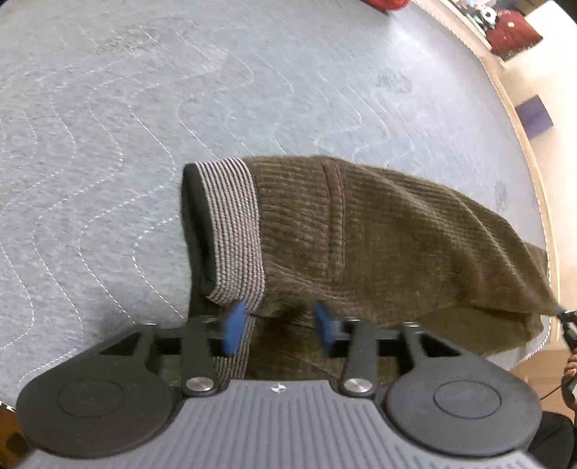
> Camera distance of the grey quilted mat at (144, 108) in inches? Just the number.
8.5
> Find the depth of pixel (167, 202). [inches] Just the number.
8.2
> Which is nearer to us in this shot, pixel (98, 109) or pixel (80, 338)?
pixel (80, 338)
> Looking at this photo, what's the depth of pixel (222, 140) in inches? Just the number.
9.5
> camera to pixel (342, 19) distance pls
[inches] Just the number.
16.1
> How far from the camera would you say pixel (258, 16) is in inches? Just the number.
12.3
